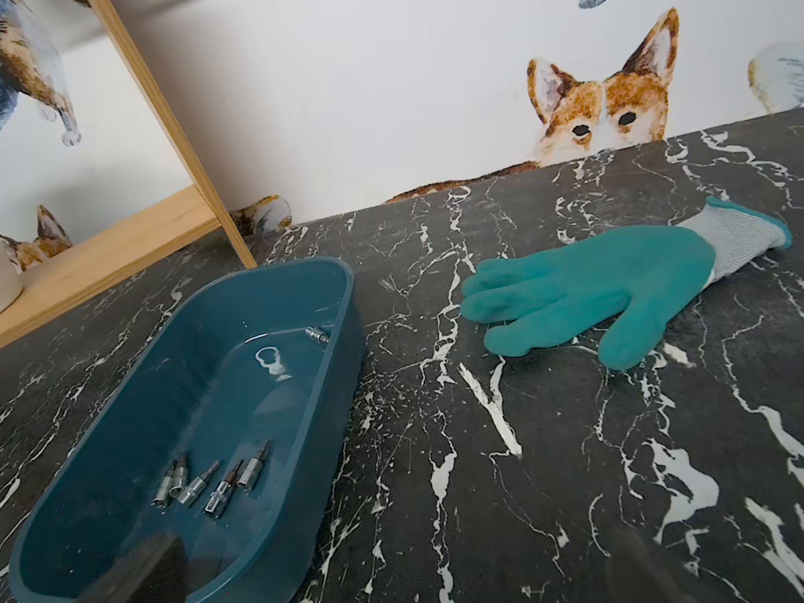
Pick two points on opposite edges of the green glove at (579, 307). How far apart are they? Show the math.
Physical size ≈ 19.1 cm
Edges: (485, 334), (751, 259)
Size in the image = √((751 - 485)² + (334 - 259)²) = 276 px
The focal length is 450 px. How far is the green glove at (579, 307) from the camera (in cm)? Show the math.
Depth = focal length · physical size / size in the image = 450 · 19.1 / 276 = 31.1 cm
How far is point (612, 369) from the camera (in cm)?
29.0
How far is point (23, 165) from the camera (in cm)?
64.3
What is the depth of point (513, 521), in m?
0.24
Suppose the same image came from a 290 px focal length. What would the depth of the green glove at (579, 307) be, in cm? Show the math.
Depth = focal length · physical size / size in the image = 290 · 19.1 / 276 = 20.1 cm
